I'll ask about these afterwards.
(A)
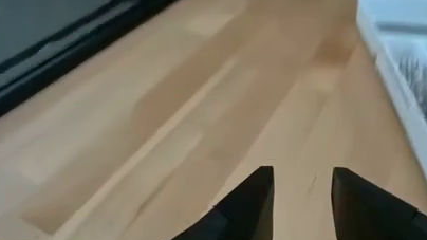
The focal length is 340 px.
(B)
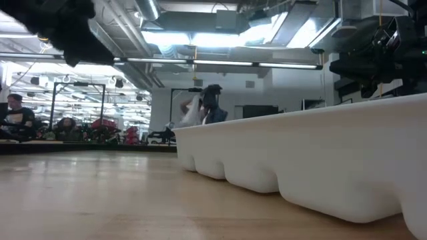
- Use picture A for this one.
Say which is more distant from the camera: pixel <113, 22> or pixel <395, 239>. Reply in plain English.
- Farther: pixel <113, 22>
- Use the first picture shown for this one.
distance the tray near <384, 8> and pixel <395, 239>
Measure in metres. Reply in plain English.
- Roughly 0.561 meters.
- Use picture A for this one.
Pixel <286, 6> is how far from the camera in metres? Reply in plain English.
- 0.561 meters or so.
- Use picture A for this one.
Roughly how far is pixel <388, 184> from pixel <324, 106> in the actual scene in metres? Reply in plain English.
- Around 0.119 meters.
